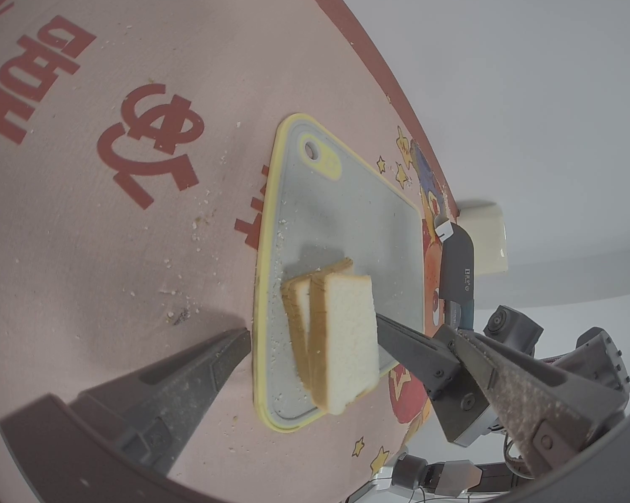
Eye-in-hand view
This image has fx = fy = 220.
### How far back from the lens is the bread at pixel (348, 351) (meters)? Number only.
0.114

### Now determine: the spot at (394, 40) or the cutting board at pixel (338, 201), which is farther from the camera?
spot at (394, 40)

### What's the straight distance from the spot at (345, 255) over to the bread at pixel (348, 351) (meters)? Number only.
0.069

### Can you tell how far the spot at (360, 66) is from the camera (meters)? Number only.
0.215

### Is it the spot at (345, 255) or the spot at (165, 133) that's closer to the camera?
spot at (165, 133)

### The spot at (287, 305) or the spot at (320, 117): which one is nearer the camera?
spot at (287, 305)

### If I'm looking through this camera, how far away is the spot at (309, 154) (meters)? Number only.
0.137

